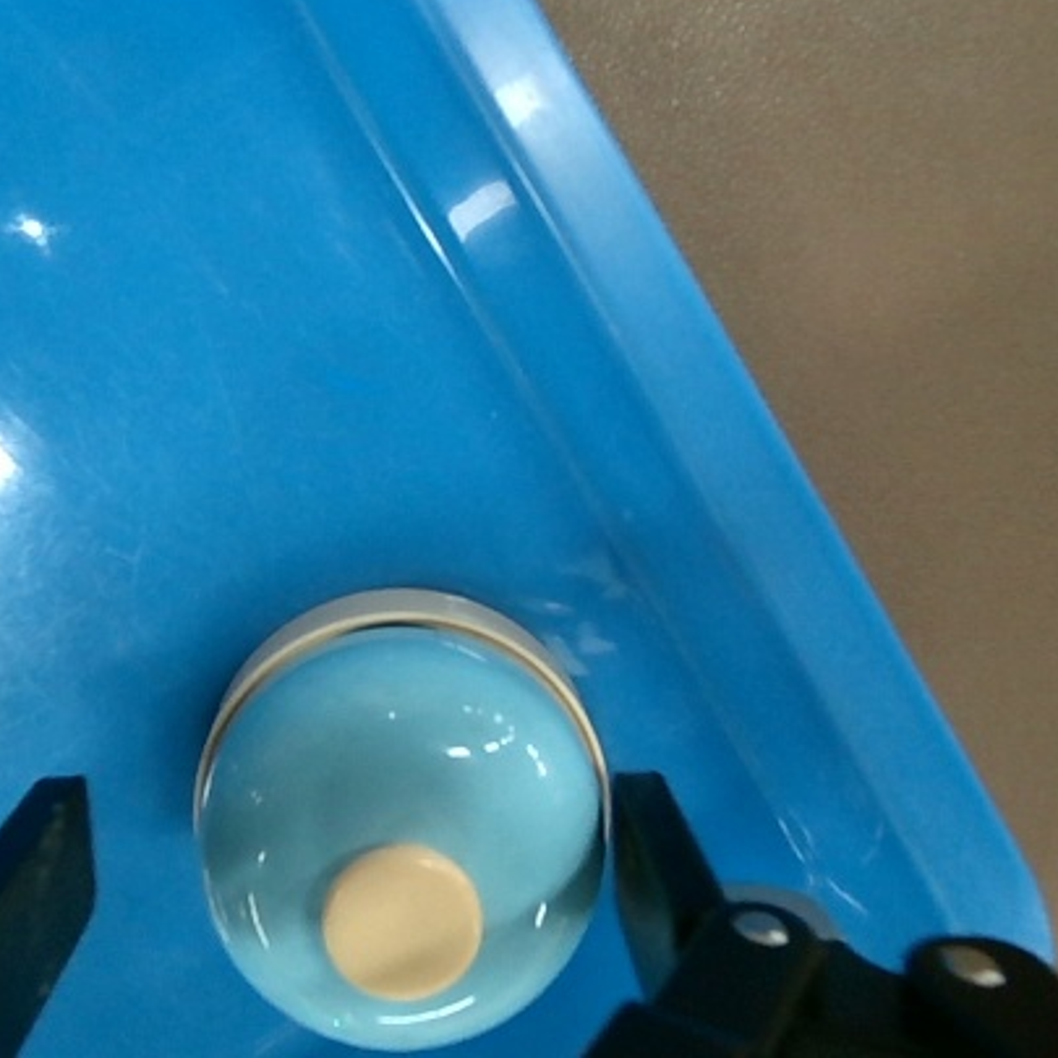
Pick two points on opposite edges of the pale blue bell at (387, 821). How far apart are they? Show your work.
Actual span ≈ 5.7 cm
Endpoints: (197, 821), (604, 821)
Span in the image = 604 - 197 = 407 px
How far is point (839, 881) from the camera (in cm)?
16.1
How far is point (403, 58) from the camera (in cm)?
13.6
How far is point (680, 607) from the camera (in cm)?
15.8
